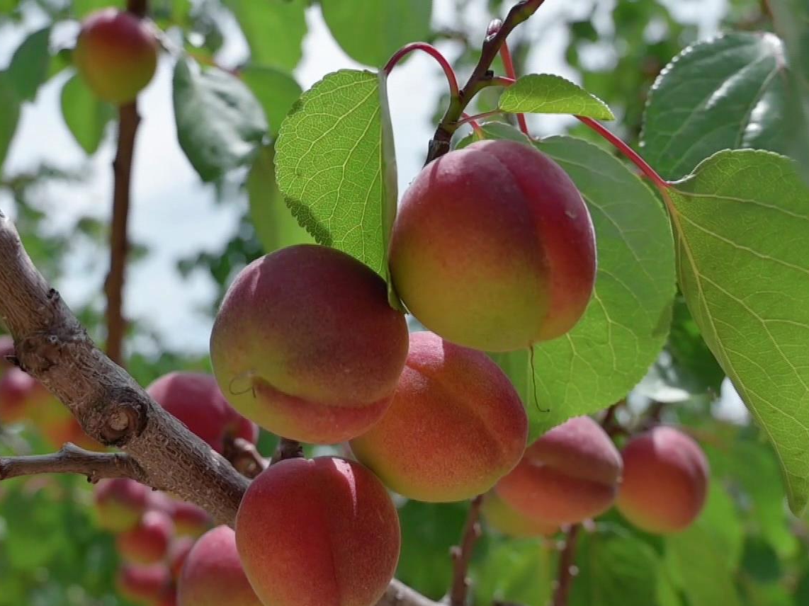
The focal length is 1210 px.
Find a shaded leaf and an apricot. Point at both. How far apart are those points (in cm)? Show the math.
Shaded leaf: pixel (774, 308), depth ≈ 26.5 cm
Apricot: pixel (494, 246), depth ≈ 23.3 cm
Offset in the image plane ≈ 6.6 cm
Depth offset = 26.5 − 23.3 = 3.2 cm
Straight-line distance = √(offset in the image plane² + depth offset²) = √(6.6² + 3.2²) = 7.3 cm
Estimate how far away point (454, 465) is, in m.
0.270
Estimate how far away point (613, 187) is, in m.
0.291
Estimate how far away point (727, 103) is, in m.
0.307
